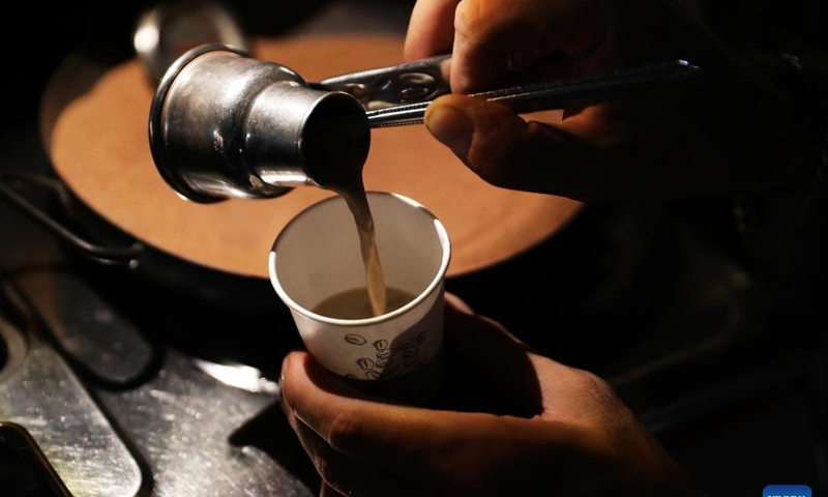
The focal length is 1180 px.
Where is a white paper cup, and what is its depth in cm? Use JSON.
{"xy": [342, 268], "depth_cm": 47.0}
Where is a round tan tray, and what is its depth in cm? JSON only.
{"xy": [248, 229], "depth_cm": 59.2}
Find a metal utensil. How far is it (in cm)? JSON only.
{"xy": [323, 118], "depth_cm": 41.0}
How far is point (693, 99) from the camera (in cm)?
51.2
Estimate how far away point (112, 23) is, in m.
0.746
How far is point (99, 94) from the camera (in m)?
0.694
